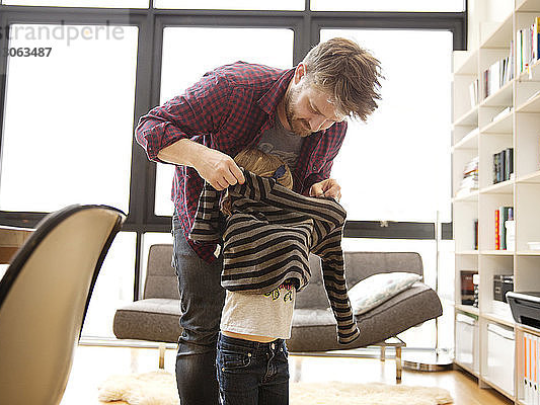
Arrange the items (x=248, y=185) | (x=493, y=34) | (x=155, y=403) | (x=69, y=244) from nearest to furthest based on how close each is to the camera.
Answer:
(x=69, y=244)
(x=248, y=185)
(x=155, y=403)
(x=493, y=34)

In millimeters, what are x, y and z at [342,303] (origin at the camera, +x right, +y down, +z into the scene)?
(185, 256, 1617)

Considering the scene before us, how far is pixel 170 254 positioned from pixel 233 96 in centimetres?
279

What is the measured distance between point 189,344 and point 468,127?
2992mm

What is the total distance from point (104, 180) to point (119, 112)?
536mm

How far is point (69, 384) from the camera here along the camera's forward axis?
321 cm

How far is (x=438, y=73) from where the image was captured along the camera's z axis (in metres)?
4.83

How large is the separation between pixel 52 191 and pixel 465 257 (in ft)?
10.1

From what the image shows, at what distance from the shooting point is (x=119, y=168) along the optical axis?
4918mm

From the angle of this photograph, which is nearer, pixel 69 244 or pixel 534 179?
pixel 69 244

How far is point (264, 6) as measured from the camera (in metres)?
4.95

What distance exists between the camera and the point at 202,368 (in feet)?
5.41

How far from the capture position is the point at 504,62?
3.36 metres

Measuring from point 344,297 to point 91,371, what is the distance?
240cm

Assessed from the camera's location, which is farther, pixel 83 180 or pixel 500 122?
pixel 83 180

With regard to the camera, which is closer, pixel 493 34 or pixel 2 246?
pixel 2 246

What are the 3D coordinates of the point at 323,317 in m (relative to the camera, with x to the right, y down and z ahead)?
(0.30, 0.63, 3.52)

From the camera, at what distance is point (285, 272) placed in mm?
1385

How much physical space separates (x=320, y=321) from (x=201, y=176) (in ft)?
7.00

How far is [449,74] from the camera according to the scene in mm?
4814

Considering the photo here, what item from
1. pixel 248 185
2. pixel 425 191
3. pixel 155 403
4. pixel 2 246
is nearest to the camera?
pixel 2 246

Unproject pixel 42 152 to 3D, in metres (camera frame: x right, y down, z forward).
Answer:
(-1.76, -0.39, 4.97)

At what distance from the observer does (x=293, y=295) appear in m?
1.48
